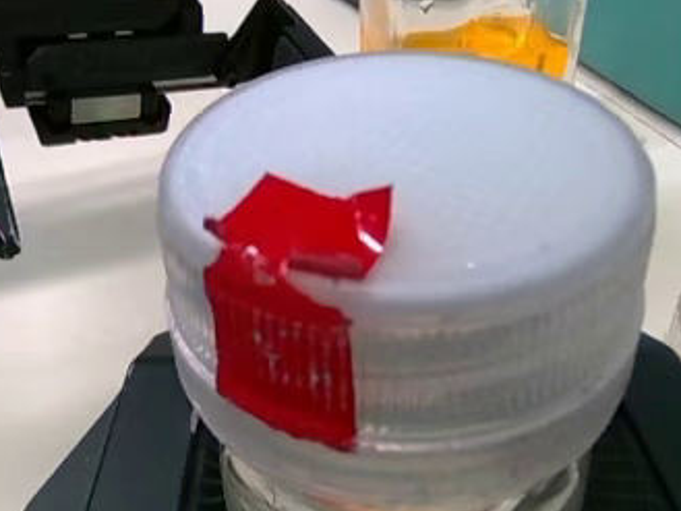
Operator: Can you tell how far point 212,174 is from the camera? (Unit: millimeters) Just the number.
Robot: 61
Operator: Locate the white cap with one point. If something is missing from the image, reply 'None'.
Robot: 404,226
